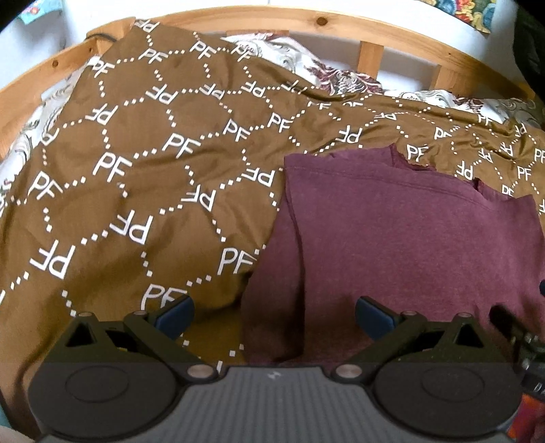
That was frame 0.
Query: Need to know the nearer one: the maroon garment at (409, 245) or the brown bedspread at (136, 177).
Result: The brown bedspread.
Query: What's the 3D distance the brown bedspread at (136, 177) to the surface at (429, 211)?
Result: ~31.4 cm.
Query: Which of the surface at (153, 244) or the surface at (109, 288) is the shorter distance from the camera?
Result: The surface at (109, 288).
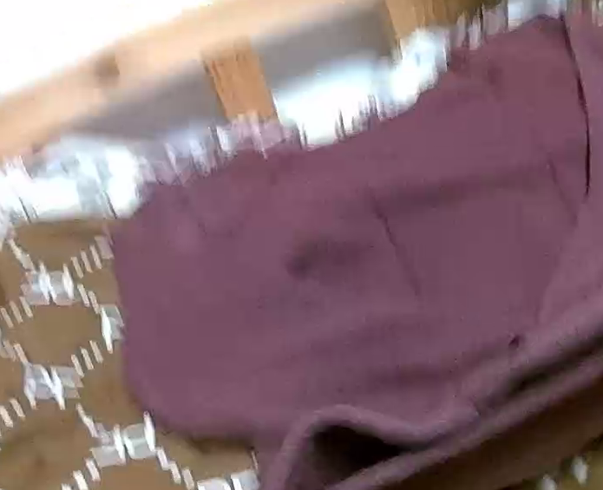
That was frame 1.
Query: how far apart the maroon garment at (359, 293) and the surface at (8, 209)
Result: ~29.7 cm.
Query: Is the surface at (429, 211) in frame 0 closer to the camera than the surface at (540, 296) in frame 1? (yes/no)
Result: Yes.
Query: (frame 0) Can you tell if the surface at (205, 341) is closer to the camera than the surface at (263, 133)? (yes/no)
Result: Yes.
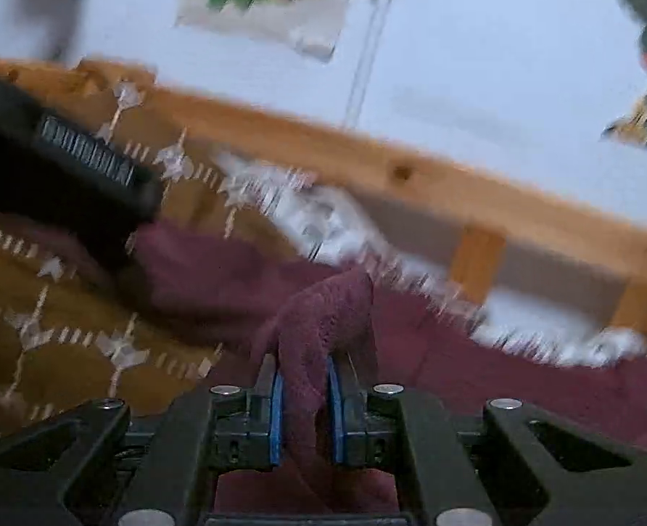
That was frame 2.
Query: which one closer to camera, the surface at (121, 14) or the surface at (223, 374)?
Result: The surface at (223, 374).
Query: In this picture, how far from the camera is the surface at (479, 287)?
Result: ~57.0 cm.
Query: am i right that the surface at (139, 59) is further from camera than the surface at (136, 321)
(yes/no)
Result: Yes.
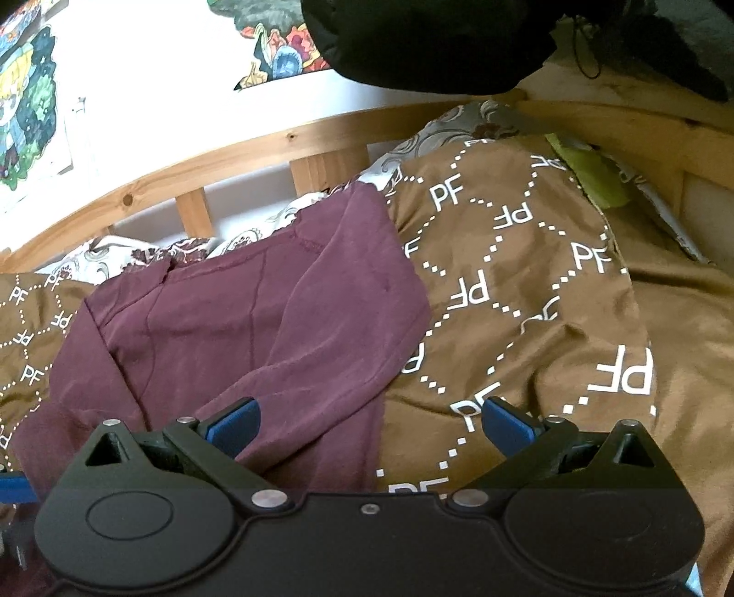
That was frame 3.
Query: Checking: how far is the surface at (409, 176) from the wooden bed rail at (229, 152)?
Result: ~30.2 cm.
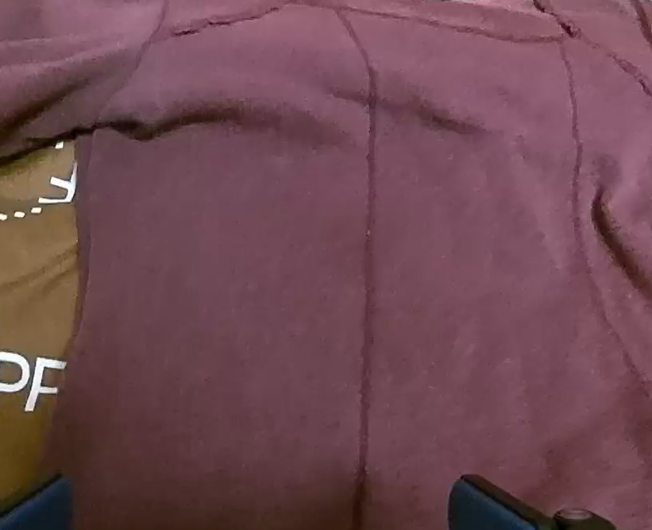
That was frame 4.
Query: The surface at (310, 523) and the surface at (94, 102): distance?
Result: ~20.0 cm.
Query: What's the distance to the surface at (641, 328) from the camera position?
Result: ~24.9 cm.
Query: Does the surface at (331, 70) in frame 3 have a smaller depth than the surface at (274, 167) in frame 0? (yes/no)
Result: No.
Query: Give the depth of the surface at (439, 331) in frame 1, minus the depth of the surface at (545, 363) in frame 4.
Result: 10.0 cm.
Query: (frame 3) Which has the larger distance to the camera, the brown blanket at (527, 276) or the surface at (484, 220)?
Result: The surface at (484, 220).
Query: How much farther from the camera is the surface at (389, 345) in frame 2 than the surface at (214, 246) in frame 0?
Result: 18.5 cm.
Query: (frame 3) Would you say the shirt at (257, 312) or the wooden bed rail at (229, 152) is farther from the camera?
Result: The wooden bed rail.
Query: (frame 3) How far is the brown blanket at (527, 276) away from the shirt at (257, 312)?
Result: ~22.2 cm.
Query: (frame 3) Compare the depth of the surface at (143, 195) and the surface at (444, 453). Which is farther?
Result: The surface at (143, 195).
